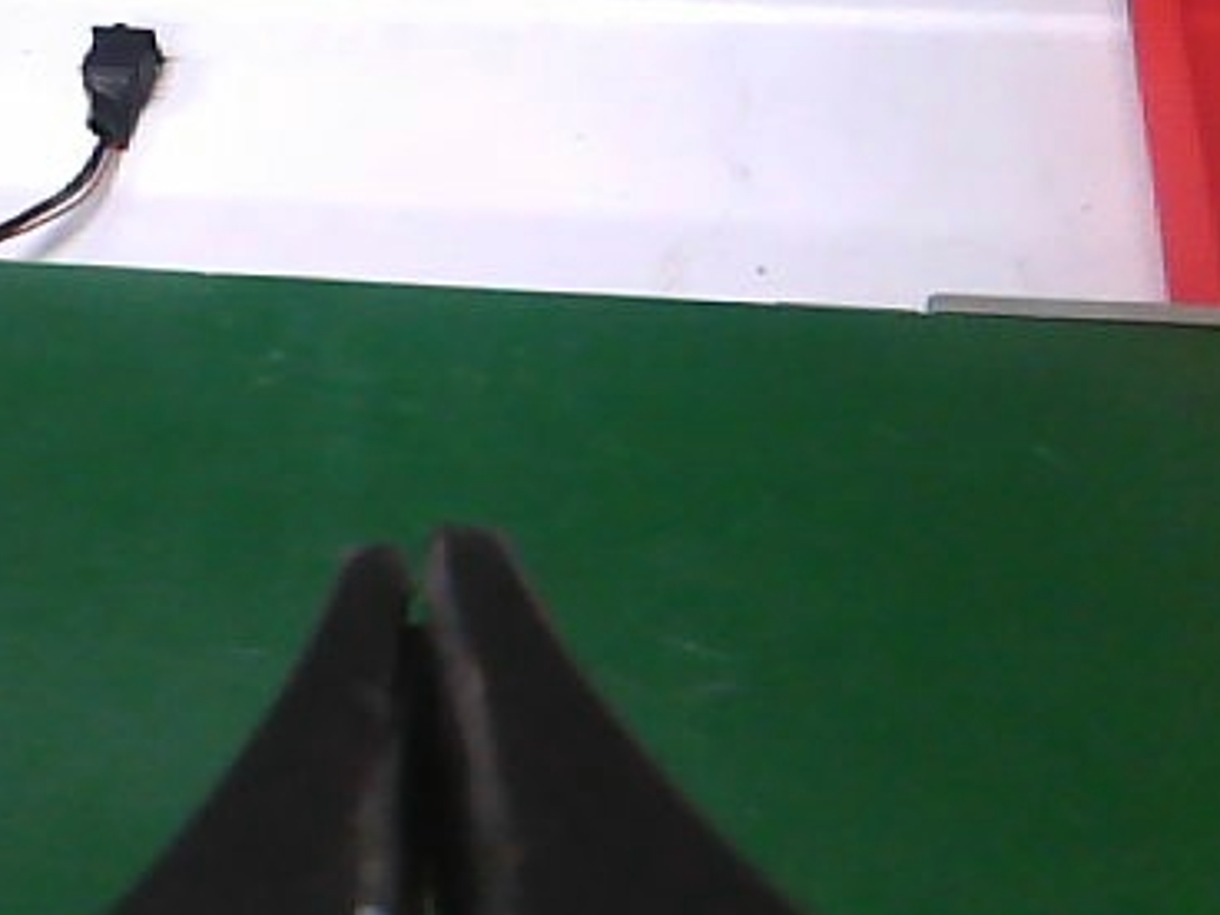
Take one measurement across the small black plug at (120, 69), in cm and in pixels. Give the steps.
Physical size ≈ 3.7 cm
Edges: (98, 136), (134, 29)
Apparent size = √((134 - 98)² + (136 - 29)²) = 113 px
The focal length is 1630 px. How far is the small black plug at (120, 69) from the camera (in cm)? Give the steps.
Distance = focal length · physical size / apparent size = 1630 · 3.7 / 113 = 53.4 cm
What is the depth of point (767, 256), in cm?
45.0
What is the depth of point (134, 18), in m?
0.53
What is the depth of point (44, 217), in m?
0.48
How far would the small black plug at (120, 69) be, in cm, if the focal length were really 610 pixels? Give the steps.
Distance = focal length · physical size / apparent size = 610 · 3.7 / 113 = 20.0 cm
